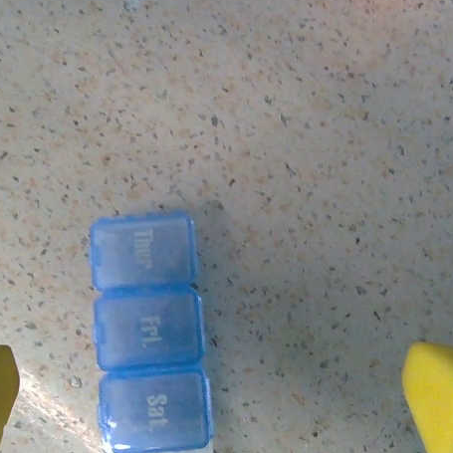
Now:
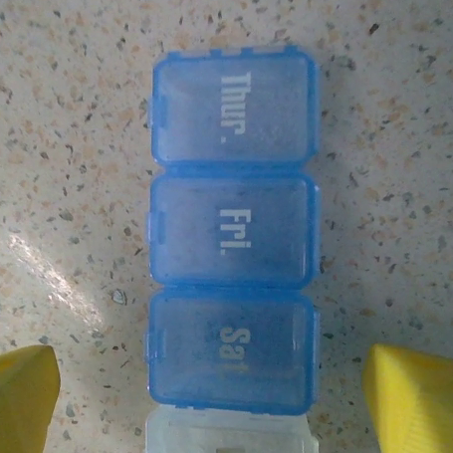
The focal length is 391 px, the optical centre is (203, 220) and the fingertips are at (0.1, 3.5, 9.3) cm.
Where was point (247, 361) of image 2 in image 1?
[166, 416]
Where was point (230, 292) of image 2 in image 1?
[151, 370]
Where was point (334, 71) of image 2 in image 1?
[210, 210]
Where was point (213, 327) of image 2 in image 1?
[142, 396]
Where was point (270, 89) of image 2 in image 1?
[165, 238]
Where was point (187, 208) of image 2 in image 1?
[119, 318]
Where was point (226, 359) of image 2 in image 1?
[152, 417]
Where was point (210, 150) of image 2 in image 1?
[131, 279]
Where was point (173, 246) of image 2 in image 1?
[112, 344]
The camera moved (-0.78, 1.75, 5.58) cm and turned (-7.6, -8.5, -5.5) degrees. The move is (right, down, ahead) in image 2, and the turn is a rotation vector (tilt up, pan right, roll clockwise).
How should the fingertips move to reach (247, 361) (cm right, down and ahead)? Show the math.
Same point in image 1: (166, 416)
Lens distortion: small
With the camera's turn undone = (166, 416) rotated by (7.6, 8.5, 5.5) degrees = (209, 352)
Parallax in x = 209 - 247 = -38 px
Pixels from centre = 209 - 203 = 6 px
Depth = (focal length × move right - pixels from centre × move ahead) / parallax = (391 × (-0.78) - 6 × 5.58) / (-38) = (-304.98 - 33.48) / (-38) = -338.46 / (-38) = 8.9 cm
Right of the camera = (x - centre x) × depth / focal length = (247 - 203) × 8.9 / 391 = 1.0 cm
Down from the camera = (y - centre y) × depth / focal length = (361 - 220) × 8.9 / 391 = 3.2 cm
Offset = (right, down, depth) - fingertips = (1.0, 3.2, 8.9) - (0.1, 3.5, 9.3) = (0.9, -0.3, -0.4) cm
If I closed now, would that point be between the fingertips? yes
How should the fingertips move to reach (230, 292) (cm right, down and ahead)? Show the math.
Same point in image 1: (151, 370)
Lens distortion: small
With the camera's turn undone = (151, 370) rotated by (7.6, 8.5, 5.5) degrees = (199, 309)
Parallax in x = 199 - 230 = -31 px
Pixels from centre = 199 - 203 = -4 px
Depth = (focal length × move right - pixels from centre × move ahead) / parallax = (391 × (-0.78) - (-4) × 5.58) / (-31) = (-304.98 - (-22.32)) / (-31) = -282.66 / (-31) = 9.1 cm
Right of the camera = (x - centre x) × depth / focal length = (230 - 203) × 9.1 / 391 = 0.6 cm
Down from the camera = (y - centre y) × depth / focal length = (292 - 220) × 9.1 / 391 = 1.7 cm
Offset = (right, down, depth) - fingertips = (0.6, 1.7, 9.1) - (0.1, 3.5, 9.3) = (0.5, -1.8, -0.2) cm
If I closed now, would that point be between the fingertips? maybe
